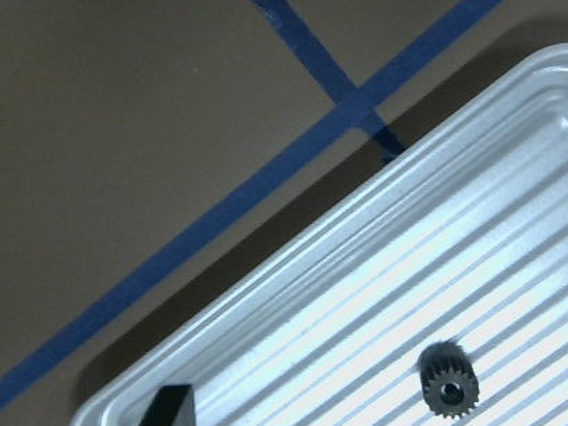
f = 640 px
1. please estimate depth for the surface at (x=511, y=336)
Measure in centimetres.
24.8 cm.
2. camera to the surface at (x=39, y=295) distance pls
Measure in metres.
0.263 m.
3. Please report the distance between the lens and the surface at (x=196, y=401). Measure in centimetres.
26.5 cm.
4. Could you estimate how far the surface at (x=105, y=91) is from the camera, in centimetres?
24.0 cm.
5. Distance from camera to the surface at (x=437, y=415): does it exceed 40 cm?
No.
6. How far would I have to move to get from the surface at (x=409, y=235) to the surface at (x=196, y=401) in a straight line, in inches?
4.2 in.
